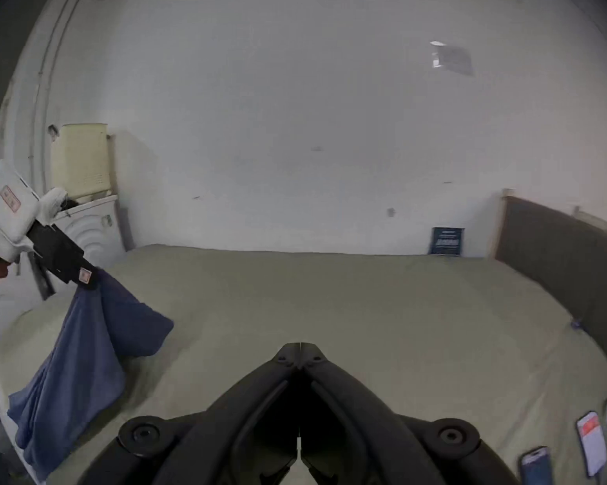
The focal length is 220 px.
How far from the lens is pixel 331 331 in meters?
0.51

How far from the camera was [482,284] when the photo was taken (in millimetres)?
627

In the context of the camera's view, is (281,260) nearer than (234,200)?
Yes

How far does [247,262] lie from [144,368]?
624 mm

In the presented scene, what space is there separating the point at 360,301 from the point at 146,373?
0.58 metres

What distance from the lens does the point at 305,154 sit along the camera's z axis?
950 millimetres

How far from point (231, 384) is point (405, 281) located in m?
0.63

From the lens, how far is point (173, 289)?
693 mm

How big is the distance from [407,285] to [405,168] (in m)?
0.53

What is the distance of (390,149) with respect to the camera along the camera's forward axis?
885 millimetres

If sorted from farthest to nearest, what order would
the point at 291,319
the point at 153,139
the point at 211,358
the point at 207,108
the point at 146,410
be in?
the point at 153,139, the point at 207,108, the point at 291,319, the point at 211,358, the point at 146,410

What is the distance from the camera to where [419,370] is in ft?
1.18

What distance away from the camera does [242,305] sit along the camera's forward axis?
2.027ft

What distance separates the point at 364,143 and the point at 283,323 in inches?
31.50

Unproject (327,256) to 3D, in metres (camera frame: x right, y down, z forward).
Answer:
(0.108, 0.063, 0.988)

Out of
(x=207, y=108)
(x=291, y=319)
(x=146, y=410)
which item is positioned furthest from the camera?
(x=207, y=108)

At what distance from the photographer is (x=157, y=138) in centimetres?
102.1

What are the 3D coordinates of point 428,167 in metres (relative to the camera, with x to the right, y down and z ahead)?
(0.566, -0.344, 0.878)

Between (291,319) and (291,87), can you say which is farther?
(291,87)

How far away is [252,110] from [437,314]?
1091 millimetres

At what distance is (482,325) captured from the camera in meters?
0.43

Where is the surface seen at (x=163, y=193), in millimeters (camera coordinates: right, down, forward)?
(-817, -292, 1122)

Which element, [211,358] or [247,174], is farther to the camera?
[247,174]
